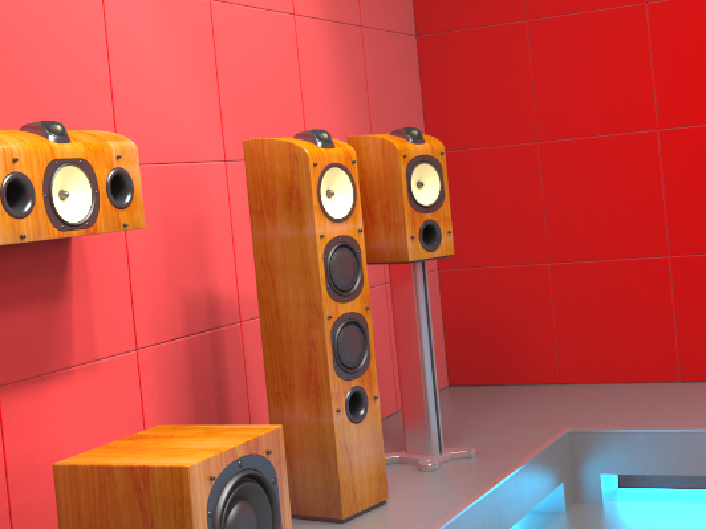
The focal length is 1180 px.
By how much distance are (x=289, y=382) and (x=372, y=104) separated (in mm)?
1643

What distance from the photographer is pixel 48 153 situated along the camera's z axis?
2.66 m

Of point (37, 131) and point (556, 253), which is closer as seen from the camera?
point (37, 131)

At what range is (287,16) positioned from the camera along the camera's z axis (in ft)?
13.2

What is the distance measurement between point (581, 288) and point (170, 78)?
80.1 inches

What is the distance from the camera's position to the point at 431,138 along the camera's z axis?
3.71 meters

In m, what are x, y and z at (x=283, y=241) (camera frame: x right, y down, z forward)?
(-0.18, -0.06, 3.19)

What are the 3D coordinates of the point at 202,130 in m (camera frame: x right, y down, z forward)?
(-0.45, -0.40, 3.57)

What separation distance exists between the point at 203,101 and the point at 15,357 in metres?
1.06

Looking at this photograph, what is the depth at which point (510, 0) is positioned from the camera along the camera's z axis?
4734mm

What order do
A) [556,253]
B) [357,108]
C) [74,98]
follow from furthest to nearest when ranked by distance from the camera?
[556,253], [357,108], [74,98]

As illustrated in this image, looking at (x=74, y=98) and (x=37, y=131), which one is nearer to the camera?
(x=37, y=131)

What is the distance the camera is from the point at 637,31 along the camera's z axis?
177 inches

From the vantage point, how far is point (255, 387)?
12.3 feet

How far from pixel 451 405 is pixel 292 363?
154 centimetres

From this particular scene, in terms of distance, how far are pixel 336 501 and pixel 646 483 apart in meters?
1.39

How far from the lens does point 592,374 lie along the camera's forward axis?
15.5 feet

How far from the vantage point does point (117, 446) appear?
106 inches

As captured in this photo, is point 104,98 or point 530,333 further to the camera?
point 530,333

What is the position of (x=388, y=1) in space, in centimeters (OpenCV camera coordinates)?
(14, -106, 473)

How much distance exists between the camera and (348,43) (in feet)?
14.5

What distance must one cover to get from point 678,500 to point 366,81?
1.93 metres

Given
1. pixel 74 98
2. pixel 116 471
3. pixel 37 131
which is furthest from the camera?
pixel 74 98
